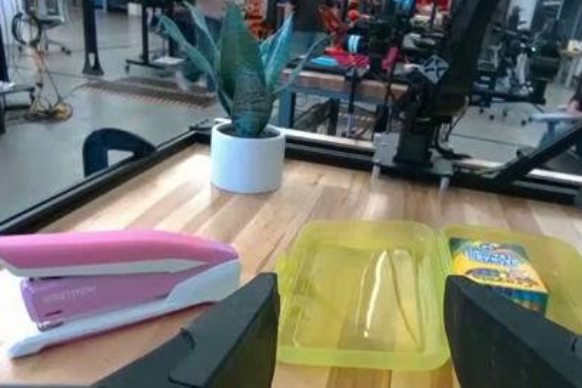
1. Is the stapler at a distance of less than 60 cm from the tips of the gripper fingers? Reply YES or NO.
YES
